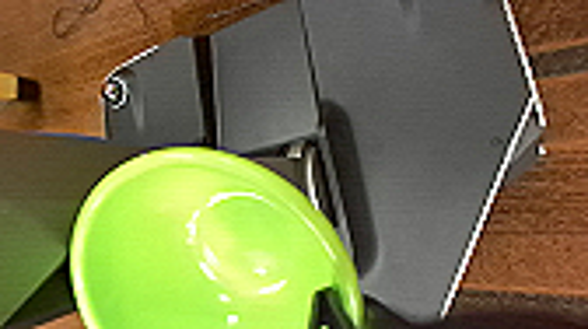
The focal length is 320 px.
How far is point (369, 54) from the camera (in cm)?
40.0
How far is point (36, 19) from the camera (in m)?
1.000
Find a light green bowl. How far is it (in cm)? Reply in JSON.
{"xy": [208, 250], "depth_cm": 14.8}
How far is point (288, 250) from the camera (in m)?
0.161
